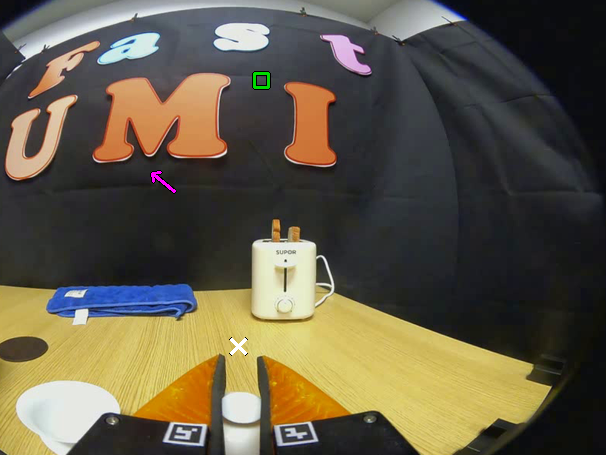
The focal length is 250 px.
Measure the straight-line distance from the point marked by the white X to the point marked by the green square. That's roughly 828mm.
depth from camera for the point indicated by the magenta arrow Looks like 557mm.
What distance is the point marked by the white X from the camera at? Around 329mm.
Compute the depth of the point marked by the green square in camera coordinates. It's about 666mm away.
